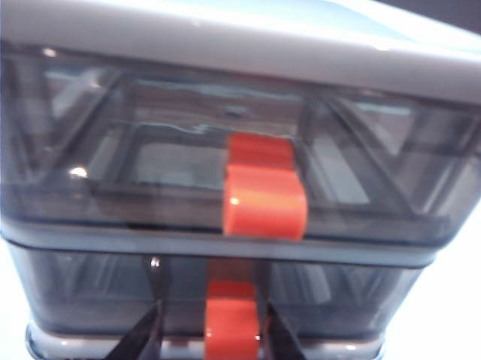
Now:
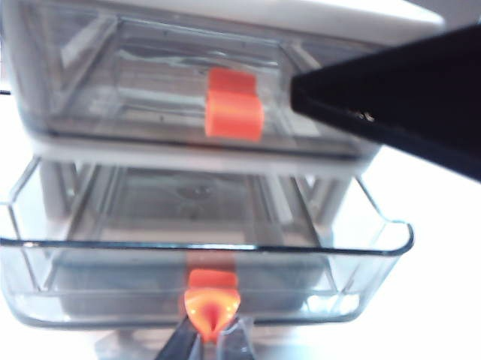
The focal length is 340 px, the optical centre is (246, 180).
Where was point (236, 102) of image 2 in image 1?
[267, 185]
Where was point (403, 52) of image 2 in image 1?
moved
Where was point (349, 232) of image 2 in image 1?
hidden
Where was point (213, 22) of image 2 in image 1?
[239, 78]
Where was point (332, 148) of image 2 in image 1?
[394, 233]
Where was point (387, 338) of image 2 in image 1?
out of view
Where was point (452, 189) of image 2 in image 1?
out of view
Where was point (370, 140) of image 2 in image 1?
moved
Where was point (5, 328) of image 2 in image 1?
out of view
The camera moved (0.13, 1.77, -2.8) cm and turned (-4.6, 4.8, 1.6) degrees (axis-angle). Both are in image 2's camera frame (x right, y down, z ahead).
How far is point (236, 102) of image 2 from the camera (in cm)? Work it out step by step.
Match in image 1: (267, 185)
Lens distortion: small
With the camera's turn undone = (267, 185) rotated by (4.6, -4.8, -1.6) degrees = (238, 157)
Disparity in y = 157 − 102 = 55 px
Pixels from centre = 157 − 180 = -23 px
Depth = (focal length × move down − pixels from centre × move ahead) / disparity = (340 × 1.77 − (-23) × (-2.8)) / 55 = (601.8 − 64.4) / 55 = 537.4 / 55 = 9.8 cm
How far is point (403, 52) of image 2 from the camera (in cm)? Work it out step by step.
Match in image 1: it moved, so can't triangulate
Depth by eye ≈ 8.7 cm
